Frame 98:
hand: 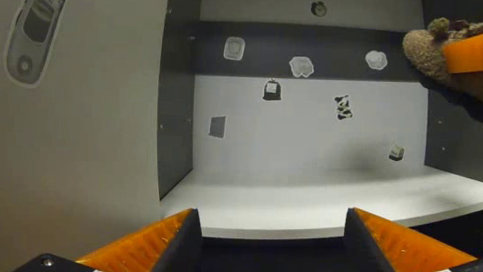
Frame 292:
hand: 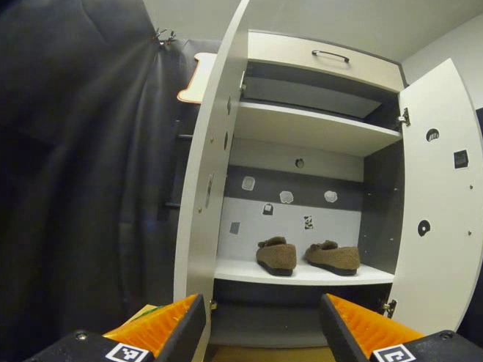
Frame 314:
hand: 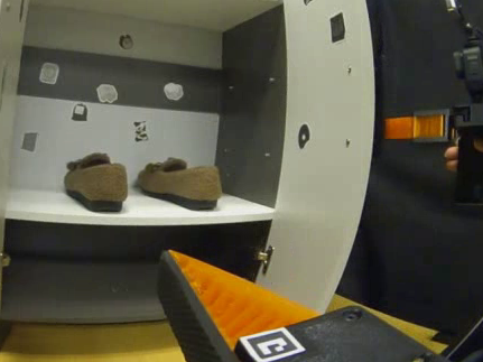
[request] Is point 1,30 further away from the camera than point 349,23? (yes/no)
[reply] no
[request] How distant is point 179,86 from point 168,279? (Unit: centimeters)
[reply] 71.4 cm
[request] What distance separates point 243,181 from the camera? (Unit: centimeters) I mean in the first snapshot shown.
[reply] 49.9 cm
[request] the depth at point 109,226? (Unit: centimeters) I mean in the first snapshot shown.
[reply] 17.9 cm
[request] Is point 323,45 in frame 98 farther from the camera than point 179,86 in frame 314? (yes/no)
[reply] no
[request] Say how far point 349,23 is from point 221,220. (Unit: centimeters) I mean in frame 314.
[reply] 39.8 cm
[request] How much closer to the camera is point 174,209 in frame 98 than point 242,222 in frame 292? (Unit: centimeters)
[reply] 40.4 cm
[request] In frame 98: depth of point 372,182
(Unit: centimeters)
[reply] 45.8 cm
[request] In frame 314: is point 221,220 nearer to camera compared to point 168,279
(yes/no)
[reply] no
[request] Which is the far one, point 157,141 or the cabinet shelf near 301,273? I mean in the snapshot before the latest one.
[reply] point 157,141
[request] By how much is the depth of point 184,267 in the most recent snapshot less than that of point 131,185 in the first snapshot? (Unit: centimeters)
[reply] 7.9 cm
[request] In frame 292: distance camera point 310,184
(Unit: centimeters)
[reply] 76.0 cm
